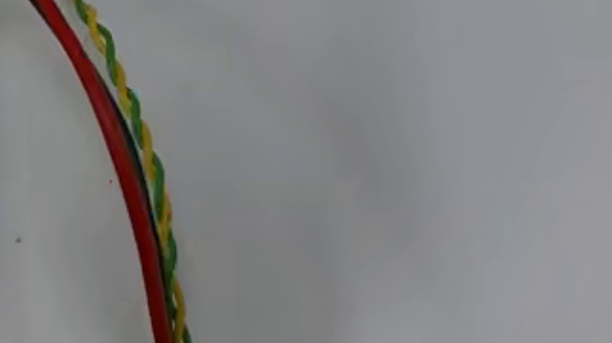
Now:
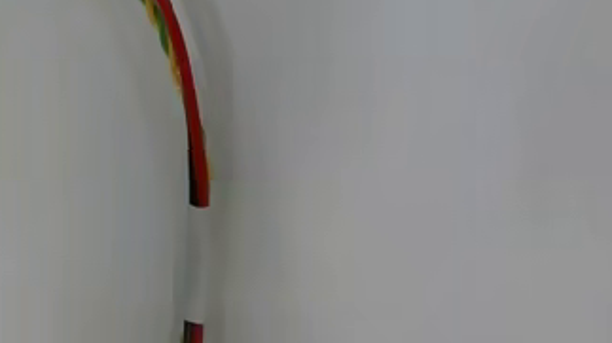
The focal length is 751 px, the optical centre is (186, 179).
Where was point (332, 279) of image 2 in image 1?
out of view
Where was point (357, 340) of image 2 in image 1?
out of view
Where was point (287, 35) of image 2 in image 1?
[423, 136]
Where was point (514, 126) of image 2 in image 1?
out of view
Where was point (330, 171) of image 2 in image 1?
[465, 284]
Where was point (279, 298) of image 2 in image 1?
out of view
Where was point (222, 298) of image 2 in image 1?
out of view
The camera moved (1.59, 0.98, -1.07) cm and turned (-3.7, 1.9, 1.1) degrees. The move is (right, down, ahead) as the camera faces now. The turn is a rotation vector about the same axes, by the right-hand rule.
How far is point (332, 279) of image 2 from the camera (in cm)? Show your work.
Match in image 1: out of view, so can't triangulate
Depth: about 14.3 cm
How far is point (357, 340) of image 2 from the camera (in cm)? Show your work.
Match in image 1: out of view, so can't triangulate
Depth: about 14.6 cm
